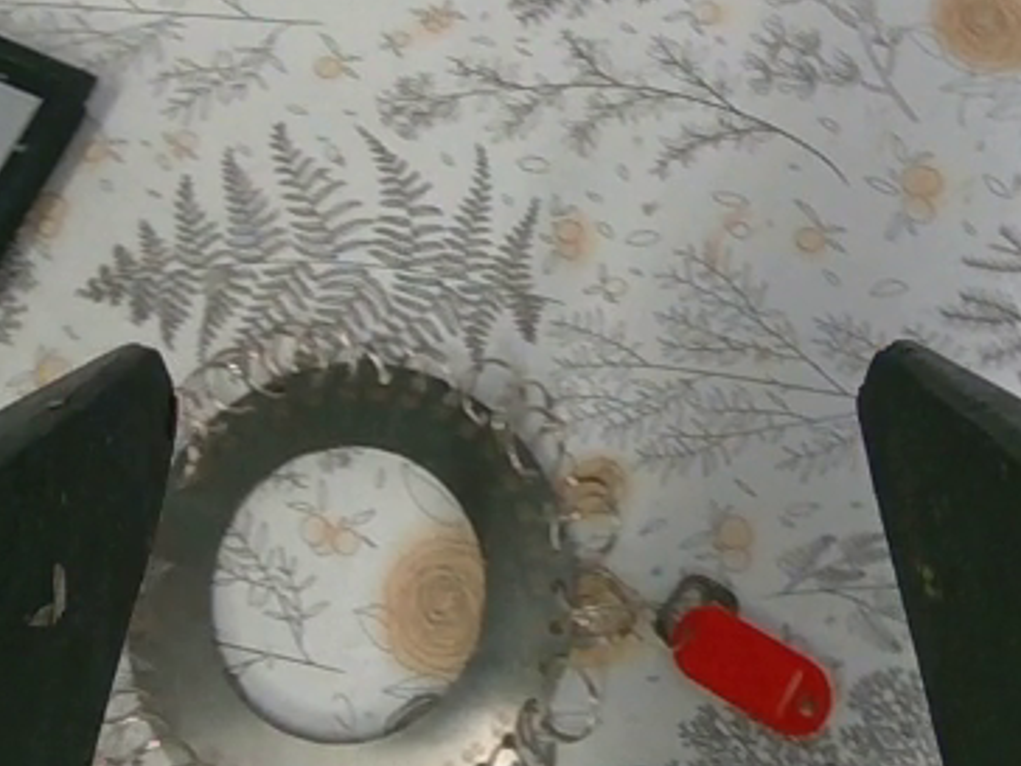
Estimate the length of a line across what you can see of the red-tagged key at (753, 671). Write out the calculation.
Real span ≈ 5.4 cm
Opposite edges: (670, 602), (821, 728)
Apparent span = √((821 − 670)² + (728 − 602)²) = 197 px
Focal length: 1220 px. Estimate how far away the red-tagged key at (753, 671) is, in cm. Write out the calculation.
Distance = focal length × real span / apparent span = 1220 × 5.4 / 197 = 33.4 cm
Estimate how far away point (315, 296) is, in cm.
40.4
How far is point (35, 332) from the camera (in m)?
0.409
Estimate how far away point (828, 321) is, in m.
0.387
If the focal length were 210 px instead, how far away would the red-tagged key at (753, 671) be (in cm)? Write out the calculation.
Distance = focal length × real span / apparent span = 210 × 5.4 / 197 = 5.8 cm
